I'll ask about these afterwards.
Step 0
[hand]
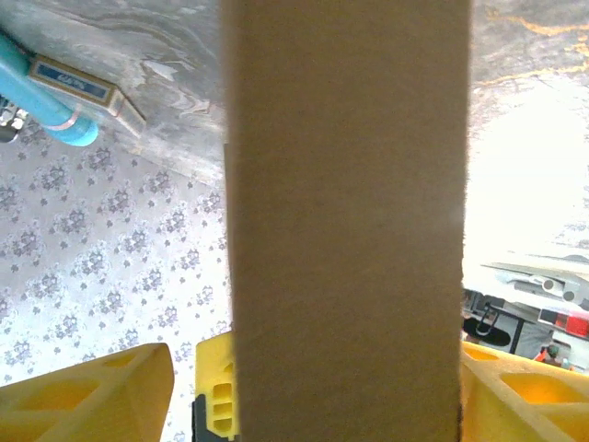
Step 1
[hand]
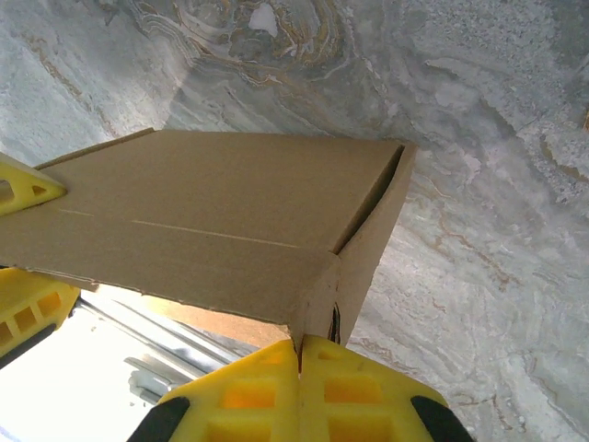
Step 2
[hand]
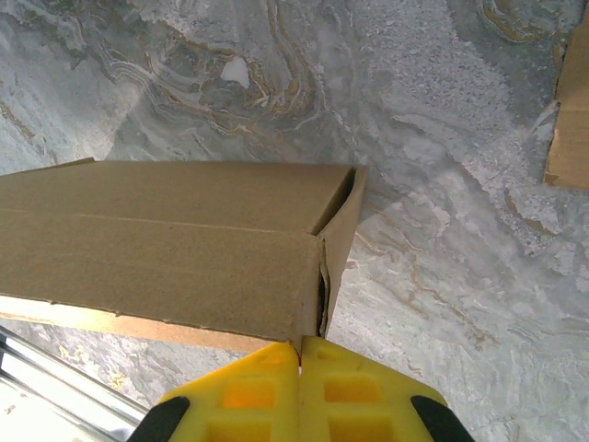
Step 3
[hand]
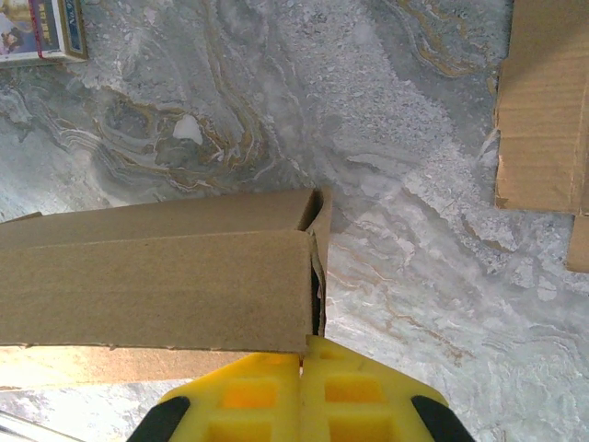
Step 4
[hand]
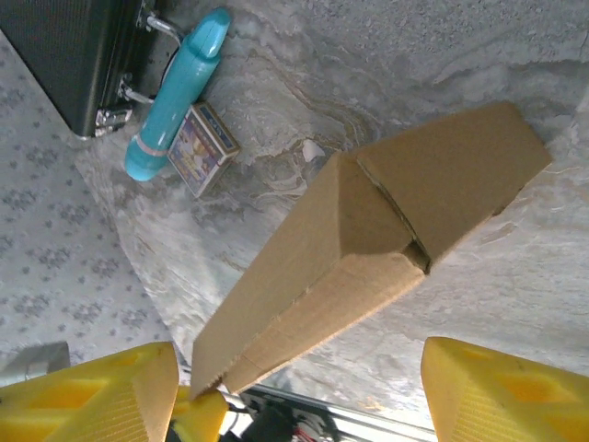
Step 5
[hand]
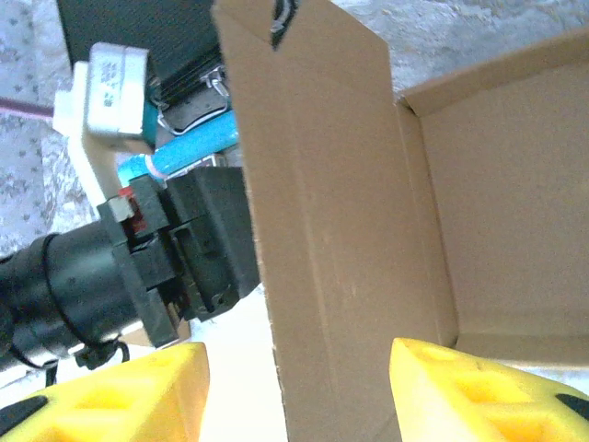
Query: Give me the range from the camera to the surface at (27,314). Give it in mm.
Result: 148 millimetres
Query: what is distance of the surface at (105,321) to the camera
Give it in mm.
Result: 156 millimetres
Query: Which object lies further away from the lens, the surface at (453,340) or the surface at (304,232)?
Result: the surface at (453,340)
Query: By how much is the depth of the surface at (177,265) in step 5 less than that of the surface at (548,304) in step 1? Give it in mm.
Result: 98 millimetres
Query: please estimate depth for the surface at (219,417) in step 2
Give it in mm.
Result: 59 millimetres
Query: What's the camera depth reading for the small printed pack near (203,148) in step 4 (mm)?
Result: 351 millimetres
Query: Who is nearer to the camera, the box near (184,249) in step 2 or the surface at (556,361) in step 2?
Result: the box near (184,249) in step 2
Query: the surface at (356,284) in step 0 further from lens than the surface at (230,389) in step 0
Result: no
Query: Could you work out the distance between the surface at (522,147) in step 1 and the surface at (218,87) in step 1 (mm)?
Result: 209 millimetres
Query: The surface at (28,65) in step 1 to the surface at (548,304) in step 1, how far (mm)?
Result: 464 millimetres
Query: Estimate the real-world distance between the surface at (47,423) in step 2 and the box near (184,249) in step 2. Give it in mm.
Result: 376 millimetres
